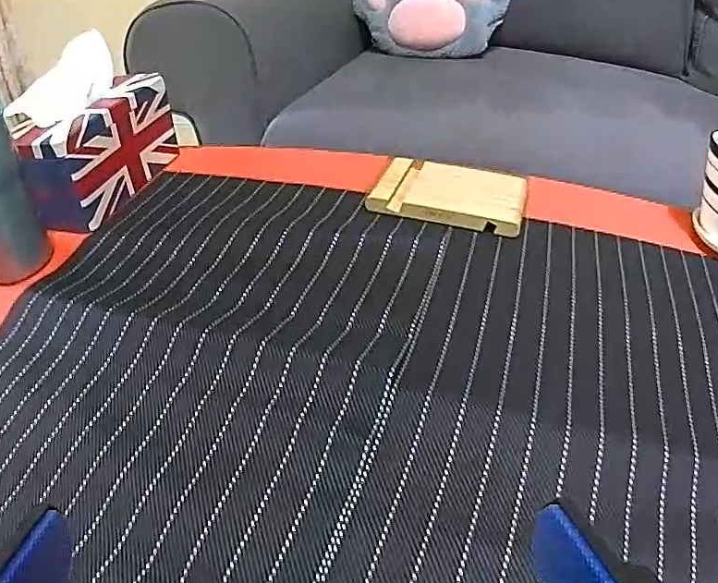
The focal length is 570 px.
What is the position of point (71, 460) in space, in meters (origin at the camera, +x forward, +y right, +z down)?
(0.285, -0.163, 0.095)

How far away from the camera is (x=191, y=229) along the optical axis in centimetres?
46.2

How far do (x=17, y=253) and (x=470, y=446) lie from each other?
38.5 cm

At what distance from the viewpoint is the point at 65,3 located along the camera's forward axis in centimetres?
114.7

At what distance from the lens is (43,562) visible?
83 mm

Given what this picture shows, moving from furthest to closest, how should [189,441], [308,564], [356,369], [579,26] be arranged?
[579,26], [356,369], [189,441], [308,564]

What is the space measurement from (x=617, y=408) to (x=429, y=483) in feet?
0.41

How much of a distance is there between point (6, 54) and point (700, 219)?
1490 millimetres

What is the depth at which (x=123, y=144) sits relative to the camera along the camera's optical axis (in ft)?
1.63

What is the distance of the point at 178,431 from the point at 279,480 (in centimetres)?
6.8

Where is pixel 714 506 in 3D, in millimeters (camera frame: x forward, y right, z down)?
(249, 197, 109)

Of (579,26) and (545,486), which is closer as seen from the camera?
(545,486)

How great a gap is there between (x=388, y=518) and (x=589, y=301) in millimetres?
218

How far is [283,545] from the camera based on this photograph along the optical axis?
0.814ft

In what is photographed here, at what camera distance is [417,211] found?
459mm

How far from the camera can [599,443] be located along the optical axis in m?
0.29

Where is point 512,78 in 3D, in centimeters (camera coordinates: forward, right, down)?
(87.6, 25.8, -35.5)

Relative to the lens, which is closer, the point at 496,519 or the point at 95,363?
the point at 496,519

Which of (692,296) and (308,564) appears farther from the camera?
(692,296)

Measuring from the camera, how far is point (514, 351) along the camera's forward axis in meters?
0.34

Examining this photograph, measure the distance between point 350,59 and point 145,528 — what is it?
0.93 m

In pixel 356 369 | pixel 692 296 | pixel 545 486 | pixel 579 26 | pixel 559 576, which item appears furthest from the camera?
pixel 579 26

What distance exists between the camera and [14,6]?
1.15 meters
